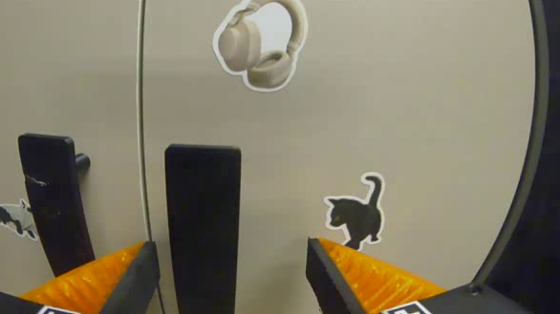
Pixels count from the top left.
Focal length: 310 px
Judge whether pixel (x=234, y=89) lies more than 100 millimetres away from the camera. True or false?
true
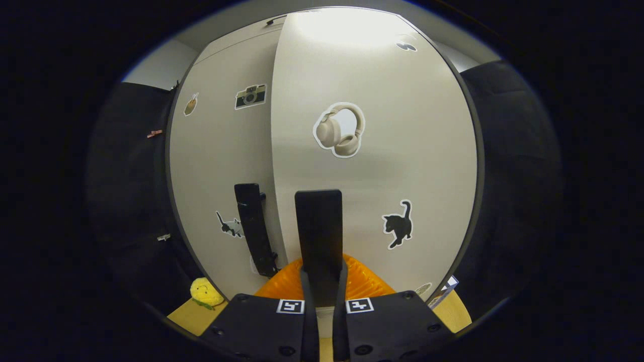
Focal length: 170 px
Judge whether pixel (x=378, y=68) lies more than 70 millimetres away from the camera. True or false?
true
